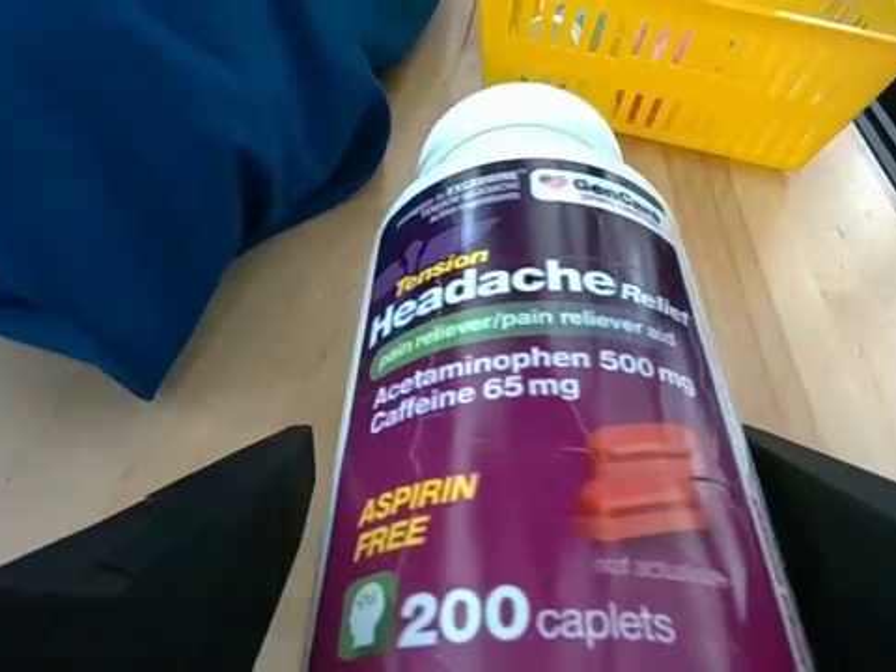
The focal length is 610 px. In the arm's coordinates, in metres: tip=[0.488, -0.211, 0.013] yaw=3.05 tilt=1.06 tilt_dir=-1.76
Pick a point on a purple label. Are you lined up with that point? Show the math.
Purple label: pixel (549, 542)
Going straight down, the gripper lands at: (522, 446)
Error right in the picture ≈ -0.007 m (measured in the arm's xy plane; from this camera angle, the point appears right of the landing spot)
Error up in the picture ≈ -0.032 m
Picture right, in the arm's axes = (cos(yaw), sin(yaw)) = (cos(3.05), sin(3.05)) = (-0.996, 0.091)
Picture up, in the arm's axes = (-sin(yaw), cos(yaw)) = (-0.091, -0.996)
Move = error right × picture right + error up × picture up = -0.007 × (-0.996, 0.091) + (-0.032) × (-0.091, -0.996) = (0.010, 0.031) m
Target = tip + move = (0.488, -0.211) + (0.010, 0.031) = (0.498, -0.180) m
Distance to move = √(0.010² + 0.031²) = 0.033 m
Lined up (within 0.02 m)? 0.033 ≥ 0.02, so no
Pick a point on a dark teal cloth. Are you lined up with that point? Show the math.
Dark teal cloth: pixel (107, 137)
Going straight down, the gripper lands at: (522, 446)
Error right in the picture ≈ -0.083 m
Error up in the picture ≈ 0.048 m
Picture right, in the arm's axes = (cos(yaw), sin(yaw)) = (cos(3.05), sin(3.05)) = (-0.996, 0.091)
Picture up, in the arm's axes = (-sin(yaw), cos(yaw)) = (-0.091, -0.996)
Move = error right × picture right + error up × picture up = -0.083 × (-0.996, 0.091) + 0.048 × (-0.091, -0.996) = (0.078, -0.055) m
Target = tip + move = (0.488, -0.211) + (0.078, -0.055) = (0.566, -0.266) m
Distance to move = √(0.078² + (-0.055)²) = 0.095 m
Lined up (within 0.02 m)? 0.095 ≥ 0.02, so no
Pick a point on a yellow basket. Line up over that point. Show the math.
Yellow basket: pixel (742, 77)
Going straight down, the gripper lands at: (522, 446)
Error right in the picture ≈ 0.081 m
Error up in the picture ≈ 0.141 m
Picture right, in the arm's axes = (cos(yaw), sin(yaw)) = (cos(3.05), sin(3.05)) = (-0.996, 0.091)
Picture up, in the arm's axes = (-sin(yaw), cos(yaw)) = (-0.091, -0.996)
Move = error right × picture right + error up × picture up = 0.081 × (-0.996, 0.091) + 0.141 × (-0.091, -0.996) = (-0.094, -0.133) m
Target = tip + move = (0.488, -0.211) + (-0.094, -0.133) = (0.394, -0.344) m
Distance to move = √((-0.094)² + (-0.133)²) = 0.163 m
Lined up to begin with (within 0.02 m)? 0.163 ≥ 0.02, so no
